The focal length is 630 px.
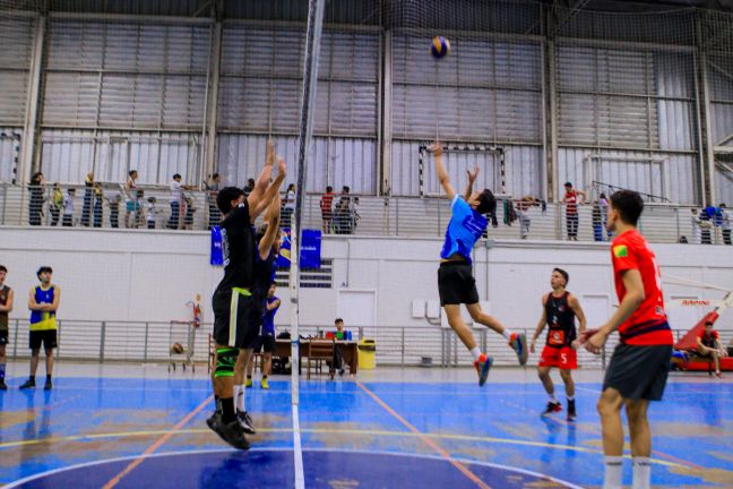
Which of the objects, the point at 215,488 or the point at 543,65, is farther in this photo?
the point at 543,65

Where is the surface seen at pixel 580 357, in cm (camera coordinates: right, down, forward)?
(736, 386, 2147)

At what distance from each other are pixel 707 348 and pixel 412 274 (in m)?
8.99

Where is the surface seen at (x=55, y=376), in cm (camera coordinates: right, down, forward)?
(-682, 289, 1374)

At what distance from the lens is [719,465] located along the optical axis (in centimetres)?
571

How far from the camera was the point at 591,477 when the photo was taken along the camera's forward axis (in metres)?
5.11

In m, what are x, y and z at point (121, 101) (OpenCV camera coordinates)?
(-9.85, -5.76, 25.17)

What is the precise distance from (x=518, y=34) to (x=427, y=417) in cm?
2176

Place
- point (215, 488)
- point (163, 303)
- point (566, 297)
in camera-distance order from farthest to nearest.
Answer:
point (163, 303)
point (566, 297)
point (215, 488)

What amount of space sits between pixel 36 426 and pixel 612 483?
20.4ft

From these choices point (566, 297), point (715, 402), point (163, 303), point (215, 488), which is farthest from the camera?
point (163, 303)

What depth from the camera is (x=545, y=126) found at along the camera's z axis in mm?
25984

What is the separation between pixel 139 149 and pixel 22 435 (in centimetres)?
2008

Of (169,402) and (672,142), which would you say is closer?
(169,402)

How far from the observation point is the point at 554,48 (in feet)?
87.3

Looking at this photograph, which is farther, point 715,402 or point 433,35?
point 433,35

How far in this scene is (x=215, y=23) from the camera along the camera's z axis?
25.2m

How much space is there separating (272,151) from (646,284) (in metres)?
3.72

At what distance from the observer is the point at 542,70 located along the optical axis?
26.2m

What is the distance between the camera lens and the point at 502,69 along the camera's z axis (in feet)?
86.1

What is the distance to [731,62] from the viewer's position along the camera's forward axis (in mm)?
27609

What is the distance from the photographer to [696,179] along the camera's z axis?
26703mm

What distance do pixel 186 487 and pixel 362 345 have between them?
47.4 ft
